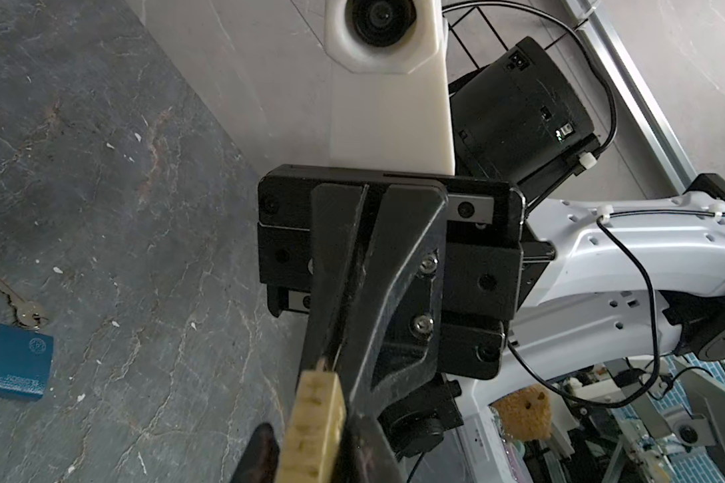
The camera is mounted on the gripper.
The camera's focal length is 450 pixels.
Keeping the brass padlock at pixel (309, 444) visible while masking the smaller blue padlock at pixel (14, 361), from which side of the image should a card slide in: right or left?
Left.
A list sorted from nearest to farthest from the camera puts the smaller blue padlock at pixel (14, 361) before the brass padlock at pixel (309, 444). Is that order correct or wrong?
Wrong.
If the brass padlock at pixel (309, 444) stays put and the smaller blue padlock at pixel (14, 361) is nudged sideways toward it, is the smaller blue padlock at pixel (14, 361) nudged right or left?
Right.
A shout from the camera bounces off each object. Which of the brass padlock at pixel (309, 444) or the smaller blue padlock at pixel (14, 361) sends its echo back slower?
The smaller blue padlock.
